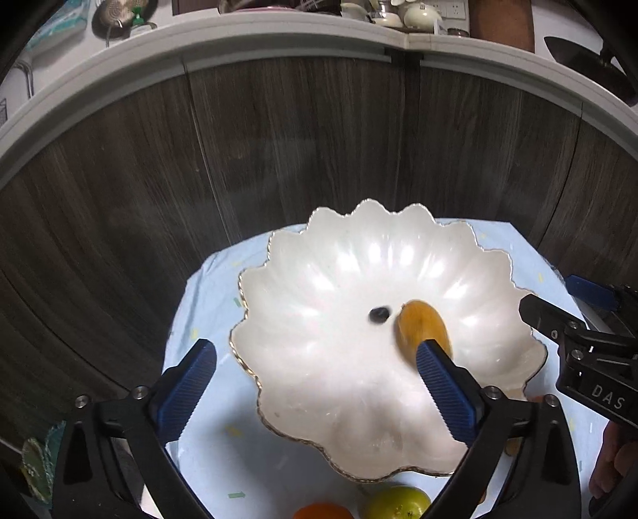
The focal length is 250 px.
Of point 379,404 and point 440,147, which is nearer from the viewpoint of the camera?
point 379,404

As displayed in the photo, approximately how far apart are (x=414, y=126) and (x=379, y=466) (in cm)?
58.8

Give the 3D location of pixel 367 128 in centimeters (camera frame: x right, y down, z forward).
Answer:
(10.1, -28.5, 42.6)

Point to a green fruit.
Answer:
(395,503)

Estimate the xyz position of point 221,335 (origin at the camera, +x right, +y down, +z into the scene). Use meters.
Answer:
(-0.100, 0.067, 0.239)

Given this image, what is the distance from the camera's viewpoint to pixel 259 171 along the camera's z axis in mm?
354

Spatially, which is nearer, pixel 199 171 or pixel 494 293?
pixel 494 293

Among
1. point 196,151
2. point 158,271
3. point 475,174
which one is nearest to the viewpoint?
point 196,151

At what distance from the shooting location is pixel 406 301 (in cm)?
25.8

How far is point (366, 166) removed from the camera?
1.597ft

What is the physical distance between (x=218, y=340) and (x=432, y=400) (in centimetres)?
21.5

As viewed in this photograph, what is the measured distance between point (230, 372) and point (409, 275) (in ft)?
0.735

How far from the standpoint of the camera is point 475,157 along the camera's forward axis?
37.2cm

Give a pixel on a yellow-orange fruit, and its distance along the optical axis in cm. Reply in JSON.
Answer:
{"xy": [421, 323], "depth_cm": 19.3}

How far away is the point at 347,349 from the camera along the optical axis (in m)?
0.222

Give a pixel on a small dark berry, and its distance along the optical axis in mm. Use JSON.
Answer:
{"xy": [379, 314], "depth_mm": 244}

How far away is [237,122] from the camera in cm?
28.4

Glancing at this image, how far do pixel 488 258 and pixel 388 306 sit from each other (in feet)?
0.424

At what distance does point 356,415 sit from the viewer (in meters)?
0.173

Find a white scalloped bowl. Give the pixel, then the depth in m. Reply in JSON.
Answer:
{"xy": [319, 407], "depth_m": 0.173}

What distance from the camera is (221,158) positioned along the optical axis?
0.995ft
